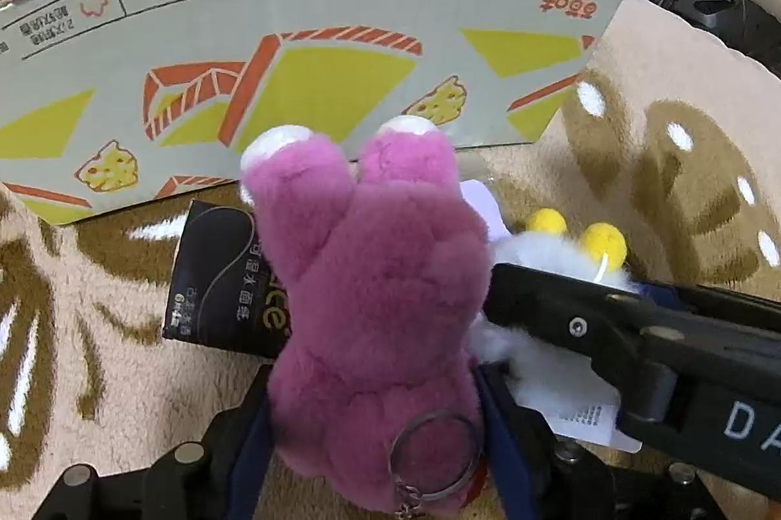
Let me know whether the fluffy pink plush exceeds 8.2 centimeters in width.
A) No B) Yes
Answer:
A
What's the distance between the fluffy pink plush at [376, 301] and the printed cardboard box at [266, 60]?
A) 7.6 centimeters B) 3.7 centimeters
Answer:
A
Where along the depth axis is the fluffy pink plush, counting from the camera?
A) 5.6 centimeters B) 21.0 centimeters C) 8.7 centimeters D) 13.5 centimeters
Answer:
C
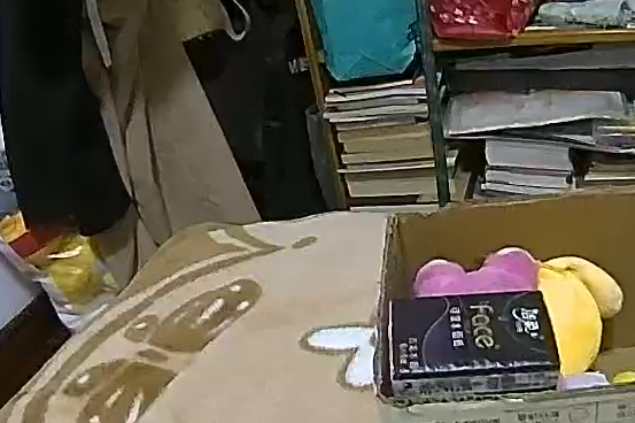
What's the distance between the wooden shelf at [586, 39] and the yellow plush at [587, 308]?
A) 79.1 centimeters B) 38.4 centimeters C) 335.8 centimeters D) 163.0 centimeters
Answer:
A
Where along the depth axis is the yellow plush at [587, 308], counting from the camera?
A) 22.5 centimeters B) 8.8 centimeters C) 36.0 centimeters D) 14.1 centimeters
Answer:
C
